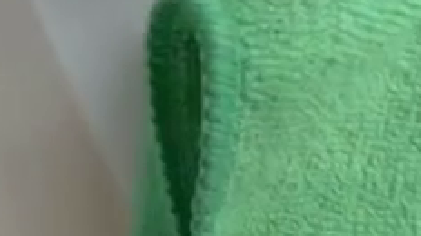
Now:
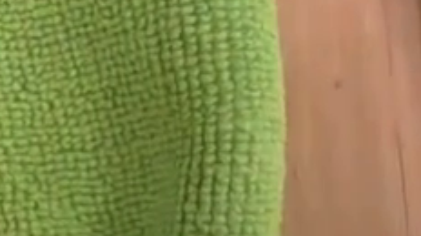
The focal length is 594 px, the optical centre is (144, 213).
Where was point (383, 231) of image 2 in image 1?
out of view
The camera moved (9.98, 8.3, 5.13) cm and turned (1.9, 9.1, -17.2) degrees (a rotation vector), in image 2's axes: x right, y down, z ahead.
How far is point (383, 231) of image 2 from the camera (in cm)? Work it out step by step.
In image 1: out of view, so can't triangulate
Estimated depth ≈ 10.2 cm
